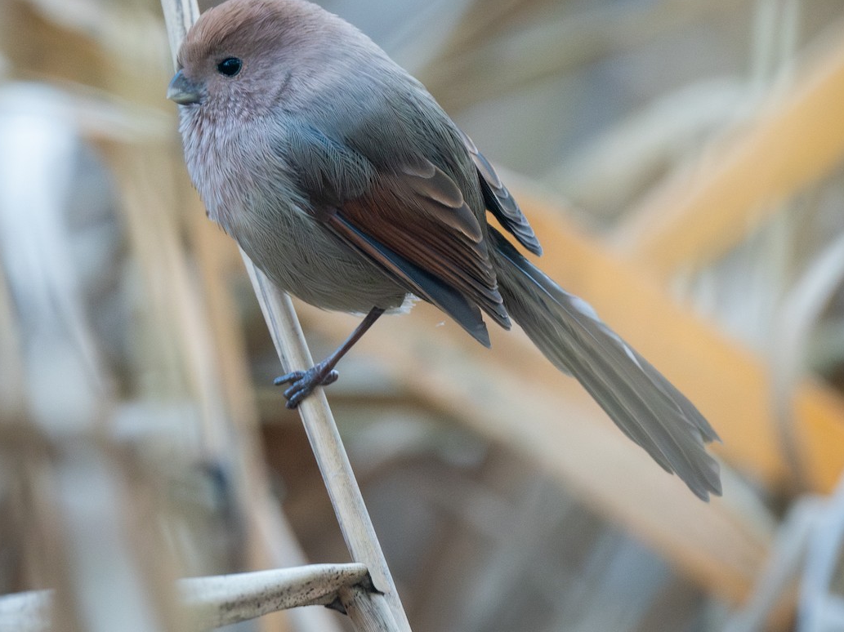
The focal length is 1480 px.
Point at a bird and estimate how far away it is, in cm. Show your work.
Position in the image: (388, 210)
Edge pixels: (184, 41), (717, 476)
Span in the image = √((717 − 184)² + (476 − 41)²) = 688 px
Real span ≈ 11.5 cm
Distance = focal length × real span ÷ span in the image = 1480 × 11.5 ÷ 688 = 24.7 cm
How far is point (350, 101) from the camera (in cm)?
24.6
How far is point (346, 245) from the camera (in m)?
0.250
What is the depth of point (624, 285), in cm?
32.1
